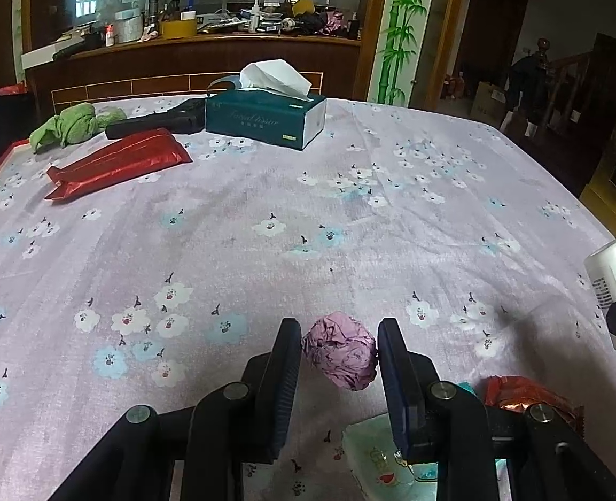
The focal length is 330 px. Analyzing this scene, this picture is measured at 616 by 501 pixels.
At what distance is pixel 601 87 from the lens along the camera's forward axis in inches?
74.41

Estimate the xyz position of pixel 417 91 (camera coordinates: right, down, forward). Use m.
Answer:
(0.385, -0.573, 1.041)

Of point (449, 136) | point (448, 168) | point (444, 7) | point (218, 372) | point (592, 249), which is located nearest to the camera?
point (218, 372)

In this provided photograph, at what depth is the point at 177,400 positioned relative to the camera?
158 mm

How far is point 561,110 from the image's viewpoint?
2.334 m

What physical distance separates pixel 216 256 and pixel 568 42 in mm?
5348

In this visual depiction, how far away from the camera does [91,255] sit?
0.756ft

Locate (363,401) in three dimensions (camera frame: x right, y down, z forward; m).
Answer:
(0.029, 0.083, 0.166)

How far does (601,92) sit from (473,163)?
322.1 centimetres

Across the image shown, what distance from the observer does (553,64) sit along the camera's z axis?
1988mm

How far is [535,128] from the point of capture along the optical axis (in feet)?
8.204

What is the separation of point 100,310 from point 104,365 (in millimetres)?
45

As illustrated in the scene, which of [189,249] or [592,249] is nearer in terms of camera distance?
[189,249]

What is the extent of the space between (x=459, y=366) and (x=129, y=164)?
359 mm

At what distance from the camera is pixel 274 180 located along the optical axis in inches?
13.09

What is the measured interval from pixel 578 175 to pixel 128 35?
2.822 m

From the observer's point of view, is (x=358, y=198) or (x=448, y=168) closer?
(x=358, y=198)

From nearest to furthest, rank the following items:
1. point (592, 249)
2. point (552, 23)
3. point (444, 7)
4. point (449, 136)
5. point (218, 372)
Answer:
point (218, 372) → point (592, 249) → point (449, 136) → point (444, 7) → point (552, 23)

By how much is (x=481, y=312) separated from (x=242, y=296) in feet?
0.569

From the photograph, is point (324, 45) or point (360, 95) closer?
point (324, 45)

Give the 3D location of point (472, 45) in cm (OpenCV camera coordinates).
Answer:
(222.8, -288.0, 351.4)

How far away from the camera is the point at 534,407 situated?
0.062m

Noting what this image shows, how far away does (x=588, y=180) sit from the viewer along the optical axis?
1549 mm
